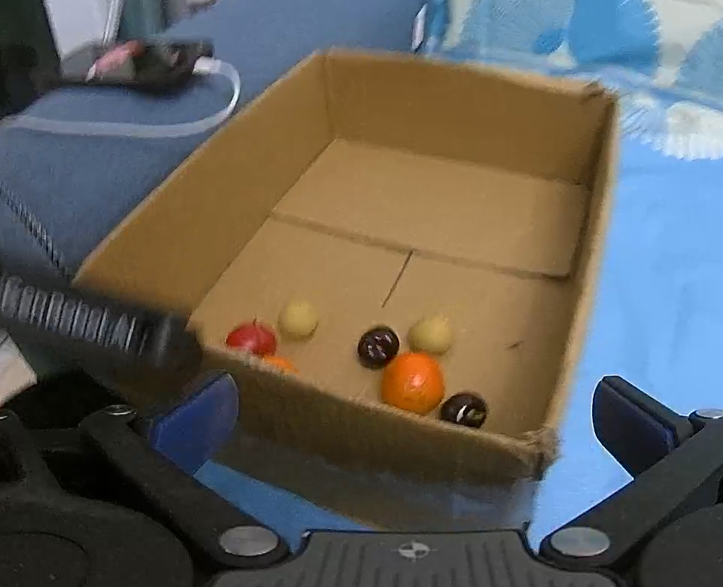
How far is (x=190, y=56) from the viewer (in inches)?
16.53

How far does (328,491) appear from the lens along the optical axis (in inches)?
12.33

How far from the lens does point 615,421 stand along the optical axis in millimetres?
116

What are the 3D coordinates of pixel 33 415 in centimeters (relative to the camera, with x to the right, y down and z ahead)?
(-22.7, 8.8, 33.6)

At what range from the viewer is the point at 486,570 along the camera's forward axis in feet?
0.18

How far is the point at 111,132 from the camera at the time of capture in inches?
14.88

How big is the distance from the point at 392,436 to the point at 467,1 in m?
0.65

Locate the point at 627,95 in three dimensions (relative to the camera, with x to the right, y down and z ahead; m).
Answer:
(0.340, -0.253, 0.635)

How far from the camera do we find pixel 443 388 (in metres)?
0.33

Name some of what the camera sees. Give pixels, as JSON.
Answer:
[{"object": "open cardboard box", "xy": [593, 223]}]

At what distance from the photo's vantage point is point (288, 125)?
0.49 meters

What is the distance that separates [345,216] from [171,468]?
42.1cm

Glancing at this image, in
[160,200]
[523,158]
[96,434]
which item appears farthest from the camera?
[523,158]

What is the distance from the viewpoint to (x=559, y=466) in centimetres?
33.5

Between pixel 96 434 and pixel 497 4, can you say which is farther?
pixel 497 4

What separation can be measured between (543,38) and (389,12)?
0.21m

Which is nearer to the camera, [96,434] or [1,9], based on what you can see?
[96,434]

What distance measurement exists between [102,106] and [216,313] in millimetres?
190
